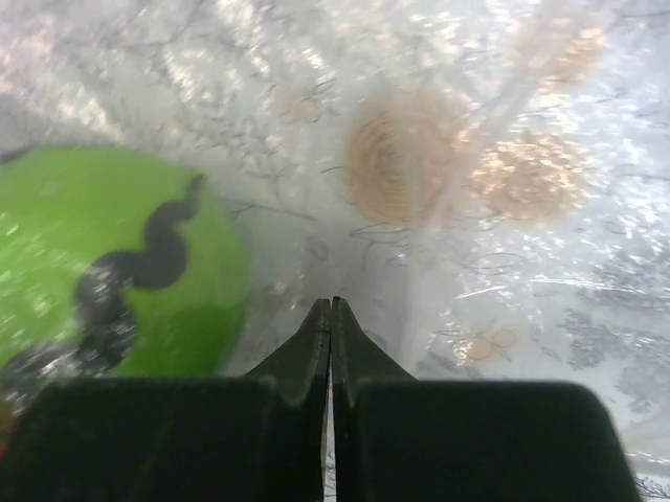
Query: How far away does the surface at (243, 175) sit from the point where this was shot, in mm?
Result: approximately 150 millimeters
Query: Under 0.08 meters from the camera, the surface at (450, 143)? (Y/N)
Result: N
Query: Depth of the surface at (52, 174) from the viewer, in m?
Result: approximately 0.086 meters
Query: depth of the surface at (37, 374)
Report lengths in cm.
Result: approximately 7.6 centimeters
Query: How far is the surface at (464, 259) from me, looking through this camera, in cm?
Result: approximately 15.0 centimeters
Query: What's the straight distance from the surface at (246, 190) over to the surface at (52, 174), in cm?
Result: approximately 7.1 centimeters
